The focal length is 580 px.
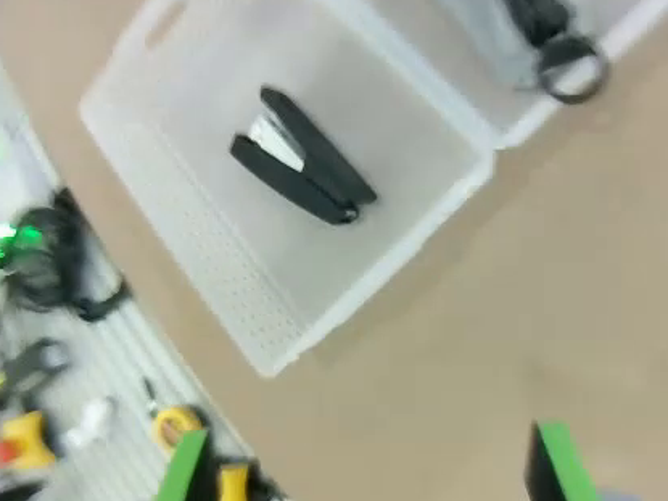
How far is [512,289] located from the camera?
1.286 feet

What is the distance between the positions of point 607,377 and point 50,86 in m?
0.628

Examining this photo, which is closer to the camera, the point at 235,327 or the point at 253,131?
the point at 235,327

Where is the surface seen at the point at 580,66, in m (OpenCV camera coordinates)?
(0.140, -0.107, 0.305)

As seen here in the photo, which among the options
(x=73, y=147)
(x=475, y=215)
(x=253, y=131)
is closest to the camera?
(x=475, y=215)

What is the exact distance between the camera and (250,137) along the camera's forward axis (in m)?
0.452

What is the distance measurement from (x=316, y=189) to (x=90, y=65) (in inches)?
12.92

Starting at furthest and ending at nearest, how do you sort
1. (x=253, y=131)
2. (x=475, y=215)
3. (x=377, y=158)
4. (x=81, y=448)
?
(x=81, y=448), (x=253, y=131), (x=377, y=158), (x=475, y=215)

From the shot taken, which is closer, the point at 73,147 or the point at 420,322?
the point at 420,322

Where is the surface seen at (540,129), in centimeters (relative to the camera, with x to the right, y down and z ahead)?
(14.1, -8.4, 38.2)

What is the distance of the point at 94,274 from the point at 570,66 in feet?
2.179

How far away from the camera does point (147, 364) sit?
71.6 cm

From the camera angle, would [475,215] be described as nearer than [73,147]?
Yes

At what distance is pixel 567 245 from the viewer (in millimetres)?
375

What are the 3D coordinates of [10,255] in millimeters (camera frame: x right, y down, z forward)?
(-477, 3, 773)

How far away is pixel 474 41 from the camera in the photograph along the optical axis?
400 millimetres

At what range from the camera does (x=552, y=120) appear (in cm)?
37.7

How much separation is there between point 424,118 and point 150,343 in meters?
0.473

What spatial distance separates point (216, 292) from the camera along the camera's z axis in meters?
0.419

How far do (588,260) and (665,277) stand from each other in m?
0.055

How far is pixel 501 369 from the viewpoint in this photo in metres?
0.396

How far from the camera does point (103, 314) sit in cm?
74.4

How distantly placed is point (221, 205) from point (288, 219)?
2.71 inches
